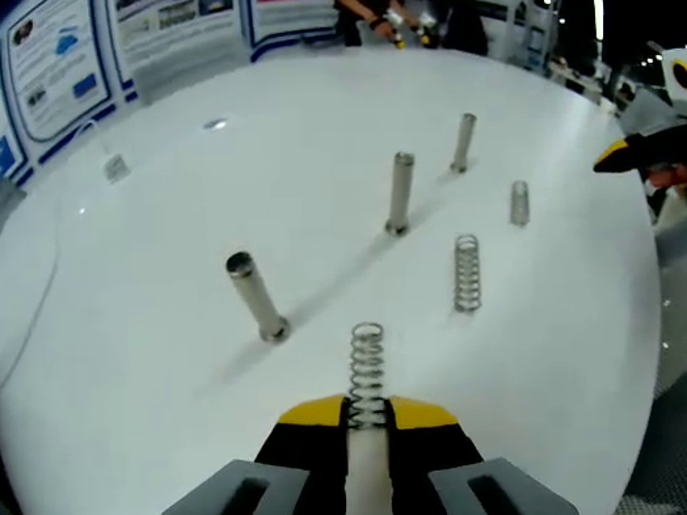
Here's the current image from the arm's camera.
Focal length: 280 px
Could you estimate how far the spot at (x=253, y=400) is from the camera?
(a) 120 millimetres (b) 74 millimetres
a
Q: distance between the spot at (x=253, y=400) and the spot at (x=312, y=405)?
(a) 33 millimetres (b) 67 millimetres (c) 47 millimetres
c
How far into the scene is the spot at (x=565, y=279), counting from the camera?
(a) 156 millimetres (b) 36 millimetres (c) 75 millimetres (d) 325 millimetres
a
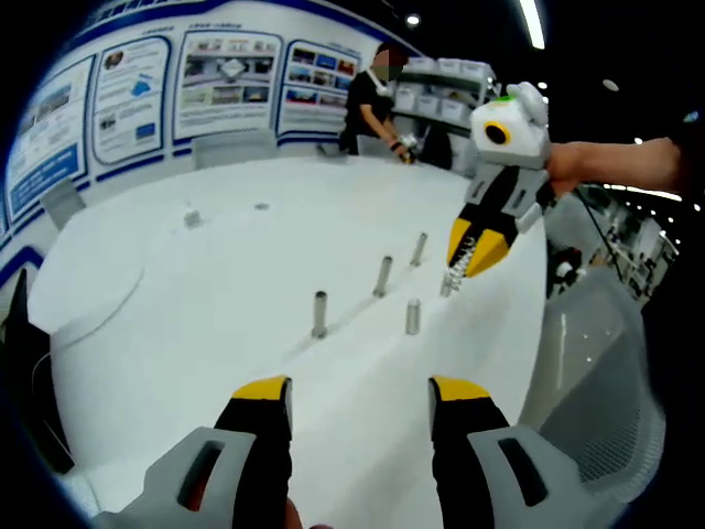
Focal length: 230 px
Could you estimate how far the spot at (x=419, y=363) is from the camera?
(a) 1063 millimetres (b) 233 millimetres (c) 497 millimetres
b
Q: distance between the spot at (x=529, y=351) and the spot at (x=404, y=396)?
(a) 53 millimetres (b) 27 millimetres (c) 213 millimetres (d) 107 millimetres
c
How far into the scene is the spot at (x=404, y=396), counting from the camera?
(a) 402 millimetres (b) 1651 millimetres (c) 815 millimetres (d) 198 millimetres
d
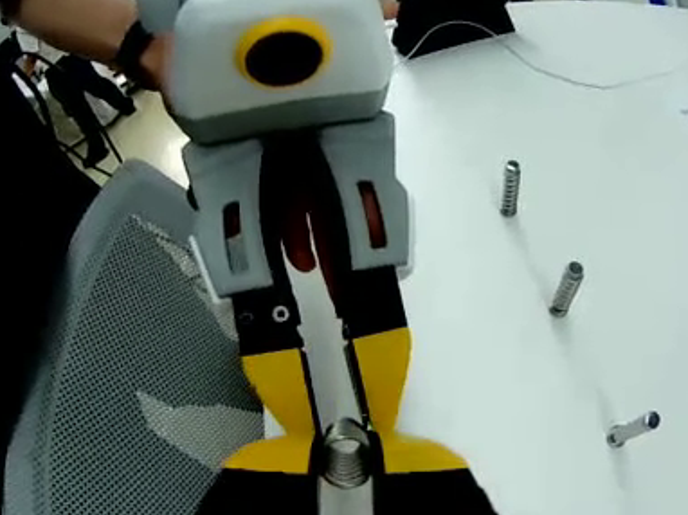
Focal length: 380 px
Could you estimate how far the spot at (x=323, y=11) is from the camera?
(a) 86 millimetres (b) 58 millimetres (c) 39 millimetres
a
Q: distance between the spot at (x=570, y=503) and the spot at (x=134, y=112)?
(a) 7892 millimetres (b) 3752 millimetres
b
How far into the scene is the spot at (x=424, y=334), counting from the camera?
(a) 1278 millimetres (b) 602 millimetres (c) 284 millimetres
c
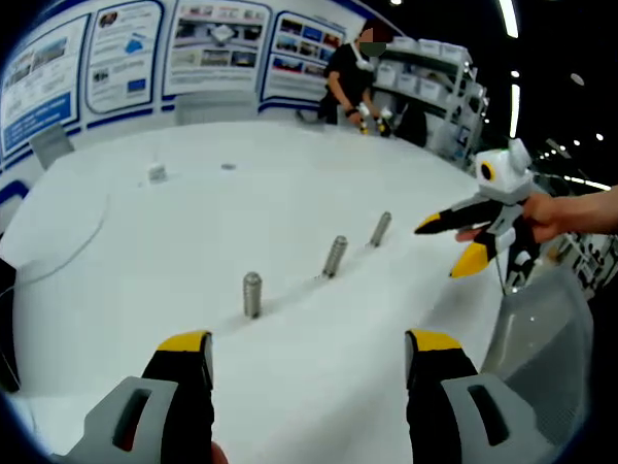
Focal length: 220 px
Could you estimate how far the spot at (x=276, y=358) is from the camera?
(a) 348 millimetres (b) 698 millimetres (c) 174 millimetres (d) 87 millimetres
c
Q: distance between the spot at (x=446, y=131) and the spot at (x=400, y=124)?
(a) 1057 millimetres (b) 560 millimetres
b
How far into the scene is the spot at (x=400, y=124), counting from the camera?
(a) 969 millimetres (b) 2082 millimetres (c) 9611 millimetres (d) 4474 millimetres
b
